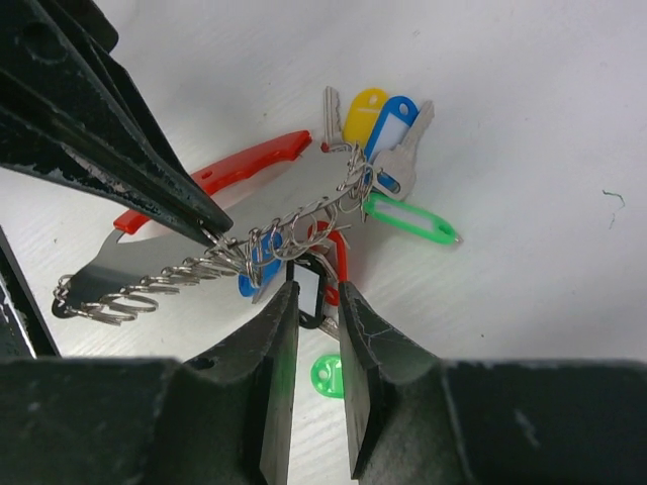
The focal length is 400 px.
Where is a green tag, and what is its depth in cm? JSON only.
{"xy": [327, 378], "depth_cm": 20.4}
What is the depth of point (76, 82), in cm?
10.0
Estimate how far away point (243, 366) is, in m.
0.071
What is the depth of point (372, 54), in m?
0.208
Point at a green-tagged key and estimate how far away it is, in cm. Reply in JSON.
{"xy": [402, 216], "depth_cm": 18.9}
